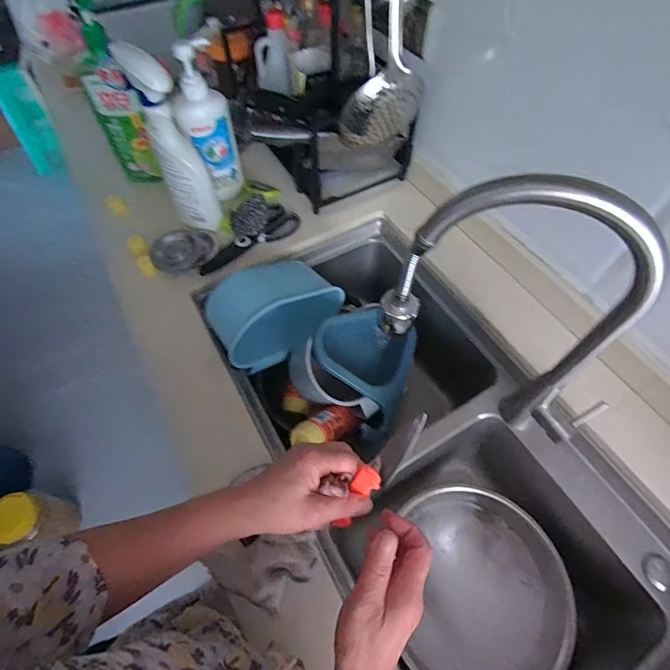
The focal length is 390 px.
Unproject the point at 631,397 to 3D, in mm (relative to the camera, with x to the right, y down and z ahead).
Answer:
(427, 90, 561)

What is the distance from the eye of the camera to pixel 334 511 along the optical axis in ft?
1.129

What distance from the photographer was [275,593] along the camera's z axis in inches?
16.03

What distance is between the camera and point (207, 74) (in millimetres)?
872

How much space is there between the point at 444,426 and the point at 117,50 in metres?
0.671

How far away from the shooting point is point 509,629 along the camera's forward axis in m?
0.545

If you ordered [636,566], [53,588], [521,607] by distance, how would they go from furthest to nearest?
[521,607] → [636,566] → [53,588]

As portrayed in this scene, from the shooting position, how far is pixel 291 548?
42.6 centimetres

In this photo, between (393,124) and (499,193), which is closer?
(499,193)

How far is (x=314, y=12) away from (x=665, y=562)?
884 mm

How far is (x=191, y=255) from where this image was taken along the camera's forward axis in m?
0.648

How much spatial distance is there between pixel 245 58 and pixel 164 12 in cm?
45.1

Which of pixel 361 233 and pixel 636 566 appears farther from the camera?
pixel 361 233

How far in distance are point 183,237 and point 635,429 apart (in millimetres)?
756

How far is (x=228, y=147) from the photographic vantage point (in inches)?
26.68

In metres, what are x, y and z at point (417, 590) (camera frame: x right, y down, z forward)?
(0.067, 0.210, 0.320)

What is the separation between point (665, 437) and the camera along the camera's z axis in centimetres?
54.8

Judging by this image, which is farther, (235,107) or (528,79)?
(235,107)

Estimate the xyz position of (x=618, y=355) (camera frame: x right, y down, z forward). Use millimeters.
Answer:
(408, 29, 562)

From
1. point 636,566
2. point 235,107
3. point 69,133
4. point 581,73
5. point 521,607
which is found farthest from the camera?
point 69,133

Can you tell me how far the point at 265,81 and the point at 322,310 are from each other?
432 mm

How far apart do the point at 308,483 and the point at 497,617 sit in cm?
42.3

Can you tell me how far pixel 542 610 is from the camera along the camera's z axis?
554 millimetres
